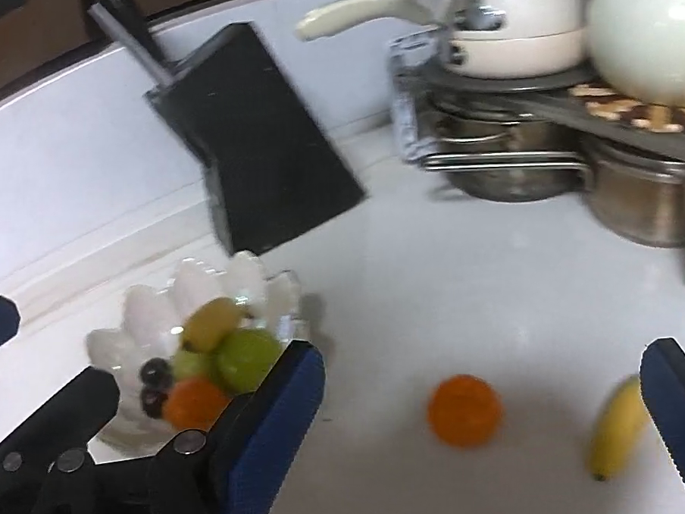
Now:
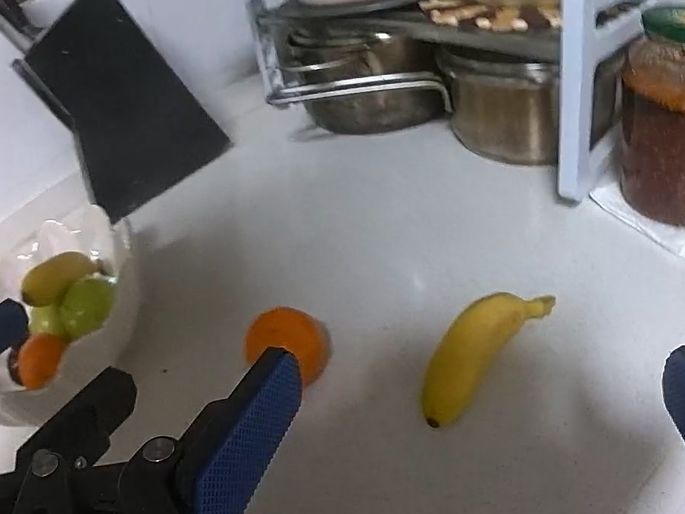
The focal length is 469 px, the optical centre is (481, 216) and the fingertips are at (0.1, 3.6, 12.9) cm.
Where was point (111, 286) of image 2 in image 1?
[271, 338]
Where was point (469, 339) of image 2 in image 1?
[630, 407]
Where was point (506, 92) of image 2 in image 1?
[645, 182]
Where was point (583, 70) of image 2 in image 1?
out of view
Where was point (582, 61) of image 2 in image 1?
out of view
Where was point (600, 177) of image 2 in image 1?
out of view
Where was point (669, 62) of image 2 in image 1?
out of view
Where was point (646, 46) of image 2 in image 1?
out of view
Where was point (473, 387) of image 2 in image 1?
[634, 447]
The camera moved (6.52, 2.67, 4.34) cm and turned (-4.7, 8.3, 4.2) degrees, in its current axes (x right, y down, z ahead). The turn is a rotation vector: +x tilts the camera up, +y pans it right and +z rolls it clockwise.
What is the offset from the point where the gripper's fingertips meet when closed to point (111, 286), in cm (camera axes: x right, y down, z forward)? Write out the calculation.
In image 1: (271, 338)
Lens distortion: too large to triangulate
Estimated depth: about 23.7 cm
Right of the camera: about -24.6 cm
Down from the camera: about 4.7 cm
Offset = (right, down, depth) - fingertips = (-24.6, 4.7, 23.7) - (0.1, 3.6, 12.9) = (-24.7, 1.1, 10.8) cm
Between the fingers? no
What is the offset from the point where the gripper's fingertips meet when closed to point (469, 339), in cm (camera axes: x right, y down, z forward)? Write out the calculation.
In image 1: (630, 407)
Lens distortion: too large to triangulate
Estimated depth: about 23.1 cm
Right of the camera = (x - centre x) * depth / focal length = (469 - 481) * 23.1 / 469 = -0.6 cm
Down from the camera = (y - centre y) * depth / focal length = (339 - 216) * 23.1 / 469 = 6.1 cm
Offset = (right, down, depth) - fingertips = (-0.6, 6.1, 23.1) - (0.1, 3.6, 12.9) = (-0.7, 2.5, 10.2) cm
Between the fingers? no
